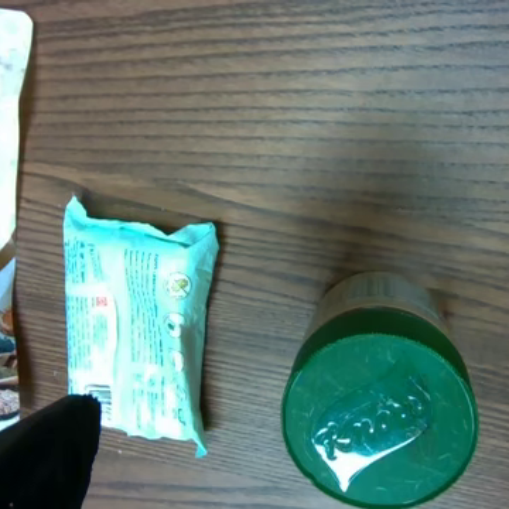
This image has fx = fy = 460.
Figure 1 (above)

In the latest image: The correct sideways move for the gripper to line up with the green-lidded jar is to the right.
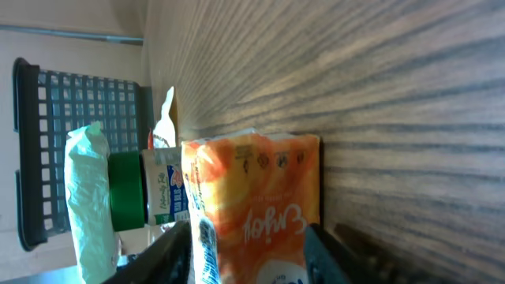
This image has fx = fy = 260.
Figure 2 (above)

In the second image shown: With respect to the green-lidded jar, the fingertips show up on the right side of the frame.
